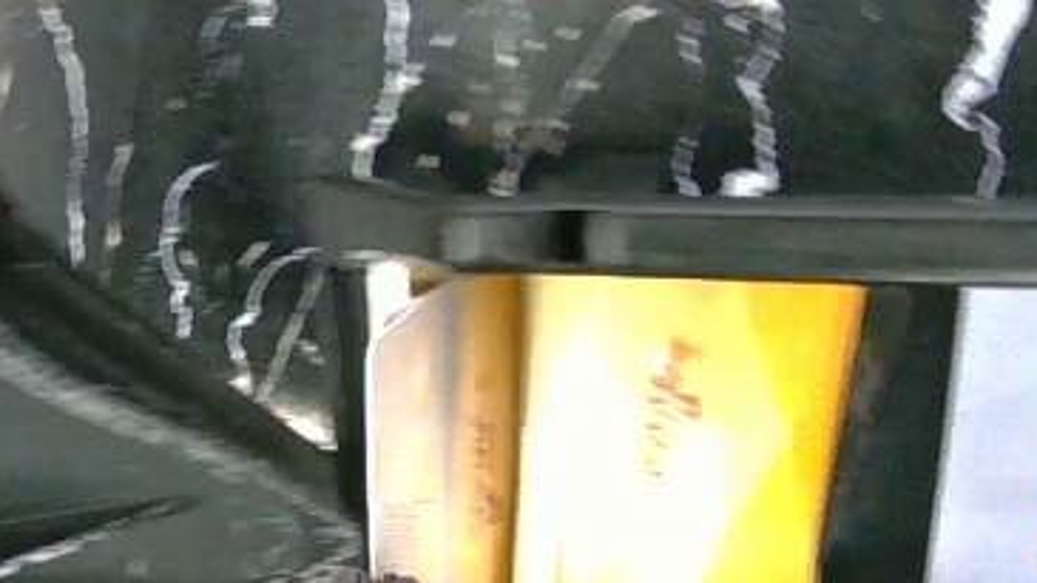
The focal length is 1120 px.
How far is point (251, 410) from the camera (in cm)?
21.2
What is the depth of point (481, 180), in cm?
22.3
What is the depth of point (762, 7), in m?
0.197
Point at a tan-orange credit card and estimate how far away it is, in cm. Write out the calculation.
Location: (683, 399)
Edges: (521, 473), (828, 488)
Size in the image = √((828 − 521)² + (488 − 473)²) = 307 px
True size ≈ 5.6 cm
Distance from the camera = focal length × true size / size in the image = 1120 × 5.6 / 307 = 20.4 cm
